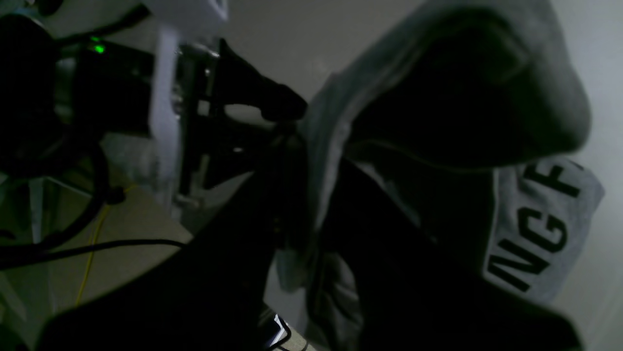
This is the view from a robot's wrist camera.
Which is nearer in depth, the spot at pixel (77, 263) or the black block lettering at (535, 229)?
the black block lettering at (535, 229)

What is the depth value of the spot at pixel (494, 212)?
around 0.198 m

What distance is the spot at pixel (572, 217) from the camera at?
around 0.189 m

